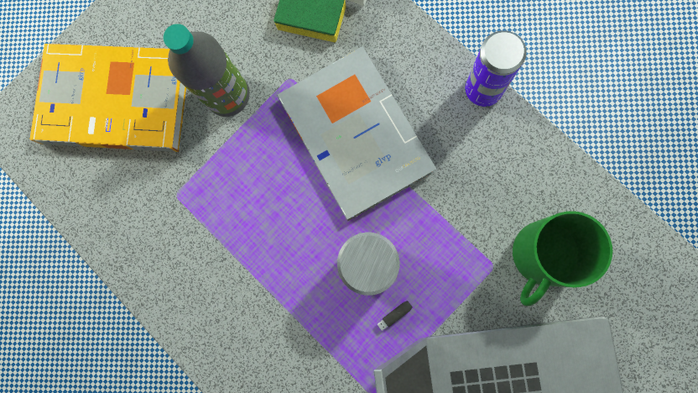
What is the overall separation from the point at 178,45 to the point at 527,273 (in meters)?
0.503

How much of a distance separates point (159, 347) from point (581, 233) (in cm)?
115.5

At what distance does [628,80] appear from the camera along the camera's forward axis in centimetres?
146.5

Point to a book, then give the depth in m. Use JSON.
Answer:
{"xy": [356, 133], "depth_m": 0.755}

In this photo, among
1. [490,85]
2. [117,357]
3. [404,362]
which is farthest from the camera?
[117,357]

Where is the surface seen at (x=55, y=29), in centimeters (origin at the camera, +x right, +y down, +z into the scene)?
(-86.5, -49.1, 160.2)

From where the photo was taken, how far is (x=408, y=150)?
74.6cm

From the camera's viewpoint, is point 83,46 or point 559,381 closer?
point 559,381

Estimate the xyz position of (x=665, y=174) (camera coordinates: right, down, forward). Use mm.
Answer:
(818, -57, 1423)

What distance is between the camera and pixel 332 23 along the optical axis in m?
0.771

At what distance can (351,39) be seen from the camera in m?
0.797

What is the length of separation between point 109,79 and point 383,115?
1.314 feet

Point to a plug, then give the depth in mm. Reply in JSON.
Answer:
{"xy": [394, 315], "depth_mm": 723}

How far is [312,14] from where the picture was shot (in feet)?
2.544

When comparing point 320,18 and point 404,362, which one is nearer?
point 404,362

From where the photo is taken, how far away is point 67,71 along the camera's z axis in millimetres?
793

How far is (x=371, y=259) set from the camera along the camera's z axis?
0.640 m

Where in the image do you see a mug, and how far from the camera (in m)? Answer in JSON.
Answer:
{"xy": [561, 253], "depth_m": 0.730}

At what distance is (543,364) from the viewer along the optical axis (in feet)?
2.307

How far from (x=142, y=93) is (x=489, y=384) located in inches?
24.45
